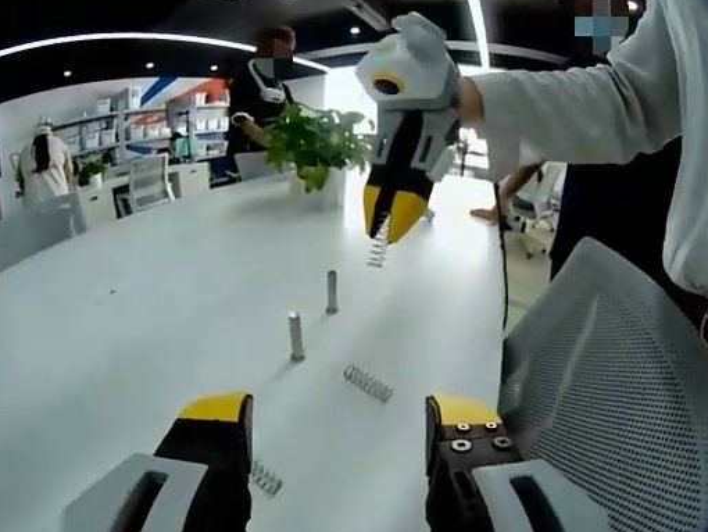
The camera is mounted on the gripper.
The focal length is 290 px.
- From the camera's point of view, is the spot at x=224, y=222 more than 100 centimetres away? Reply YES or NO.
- NO.
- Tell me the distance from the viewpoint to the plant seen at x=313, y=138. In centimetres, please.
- 75.5 centimetres.
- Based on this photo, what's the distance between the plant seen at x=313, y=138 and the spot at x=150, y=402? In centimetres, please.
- 73.3 centimetres.
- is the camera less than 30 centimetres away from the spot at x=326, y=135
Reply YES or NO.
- NO.
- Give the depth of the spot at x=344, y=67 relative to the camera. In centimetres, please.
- 470.2 centimetres.
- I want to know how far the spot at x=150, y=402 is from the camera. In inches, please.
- 8.6 inches.
